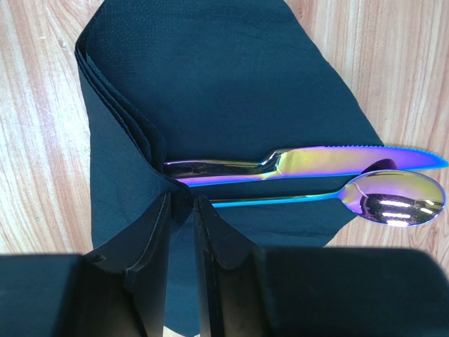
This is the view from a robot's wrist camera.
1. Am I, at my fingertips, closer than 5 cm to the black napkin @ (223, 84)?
Nope.
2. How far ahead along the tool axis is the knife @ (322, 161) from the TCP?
3.6 cm.
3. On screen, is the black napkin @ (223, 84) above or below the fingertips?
Above.
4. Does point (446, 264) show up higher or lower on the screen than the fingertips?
Lower.
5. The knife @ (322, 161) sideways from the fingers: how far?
8.5 cm right.
